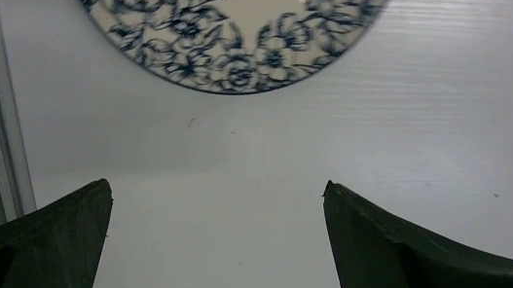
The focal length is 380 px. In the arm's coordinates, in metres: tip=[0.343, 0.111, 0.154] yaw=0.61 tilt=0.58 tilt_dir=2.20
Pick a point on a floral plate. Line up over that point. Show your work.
Floral plate: pixel (225, 1)
Going straight down, the gripper lands at: (227, 112)
Gap right in the picture ~ 0.001 m
Gap up in the picture ~ 0.078 m
Picture right, in the arm's axes = (cos(yaw), sin(yaw)) = (cos(0.61), sin(0.61)) = (0.820, 0.573)
Picture up, in the arm's axes = (-sin(yaw), cos(yaw)) = (-0.573, 0.820)
Move = gap right * picture right + gap up * picture up = 0.001 * (0.820, 0.573) + 0.078 * (-0.573, 0.820) = (-0.044, 0.065) m
New position = tip + move = (0.343, 0.111) + (-0.044, 0.065) = (0.299, 0.176) m
Length of the move = sqrt((-0.044)**2 + 0.065**2) = 0.078 m
Lined up before moving (within 0.02 m)? 0.078 >= 0.02, so no
